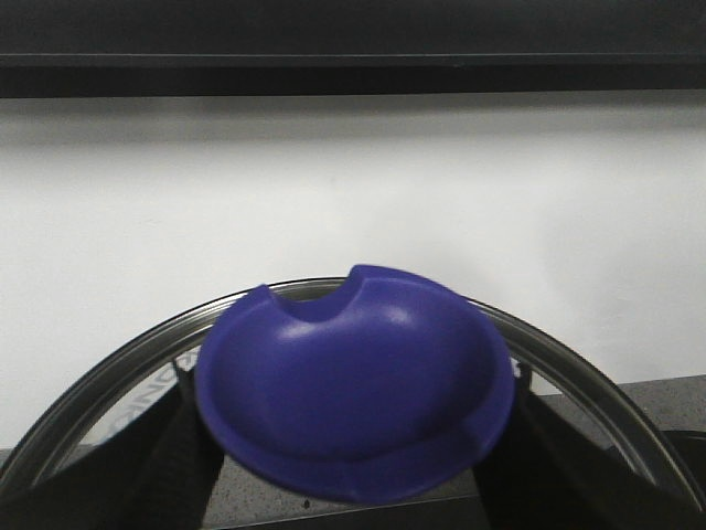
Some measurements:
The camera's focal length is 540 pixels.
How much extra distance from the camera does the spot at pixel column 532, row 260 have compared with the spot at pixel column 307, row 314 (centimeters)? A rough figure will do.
34
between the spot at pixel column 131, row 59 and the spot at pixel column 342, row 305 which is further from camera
spot at pixel column 131, row 59
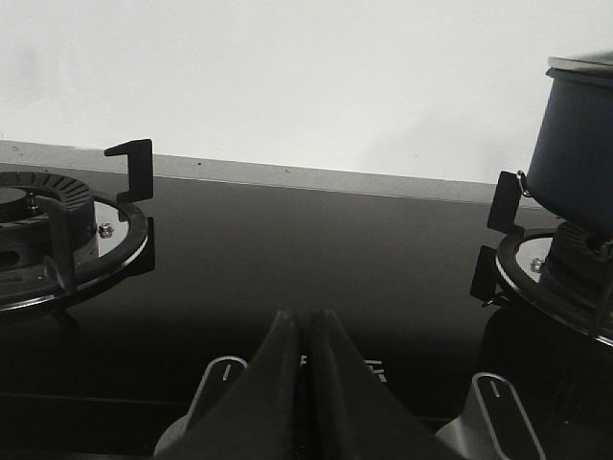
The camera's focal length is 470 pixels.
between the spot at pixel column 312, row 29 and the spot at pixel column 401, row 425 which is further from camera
spot at pixel column 312, row 29
